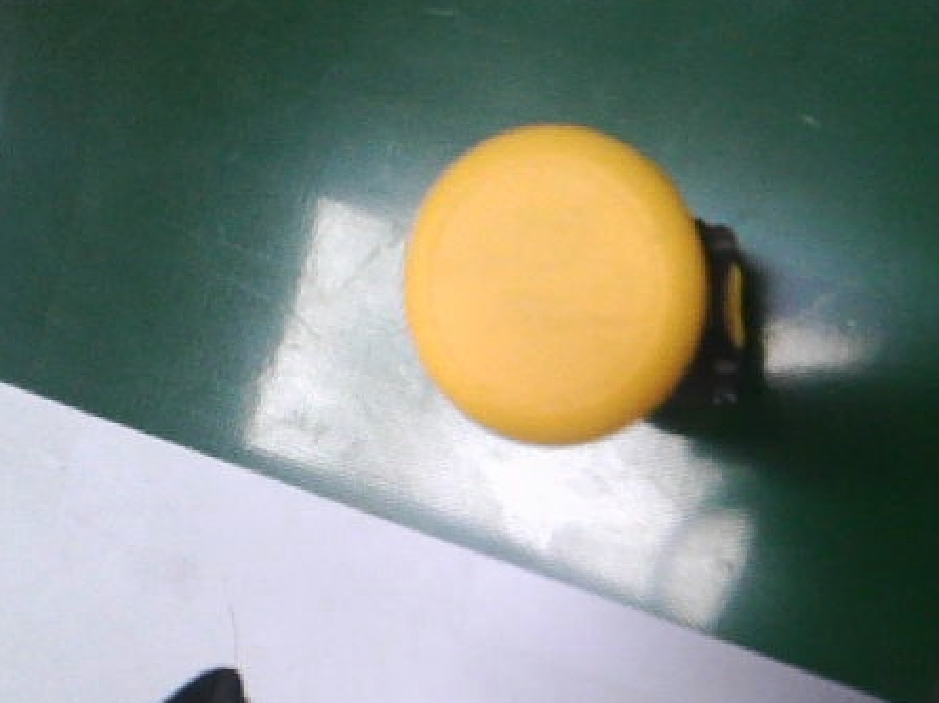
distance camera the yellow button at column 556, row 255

The camera is 10.6 centimetres from the yellow button at column 556, row 255.

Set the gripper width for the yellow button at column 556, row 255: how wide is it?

I'd put it at 3.2 centimetres.

